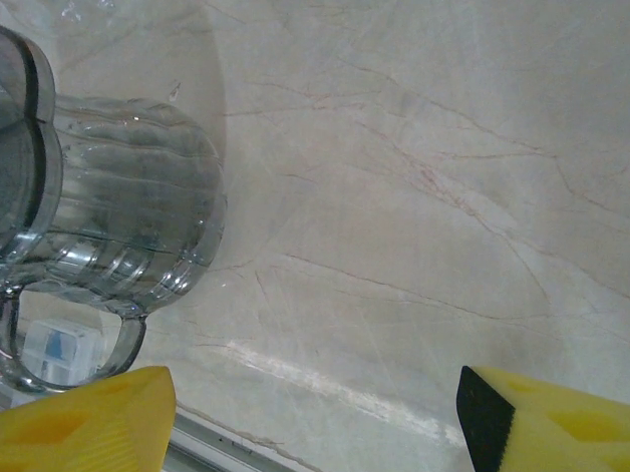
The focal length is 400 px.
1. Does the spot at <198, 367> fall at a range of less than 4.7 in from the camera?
no
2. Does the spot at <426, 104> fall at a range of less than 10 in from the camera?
yes
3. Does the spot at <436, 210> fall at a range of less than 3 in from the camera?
no
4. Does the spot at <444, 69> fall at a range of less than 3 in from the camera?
no
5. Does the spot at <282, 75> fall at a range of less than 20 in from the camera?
yes
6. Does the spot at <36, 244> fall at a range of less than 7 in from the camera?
yes
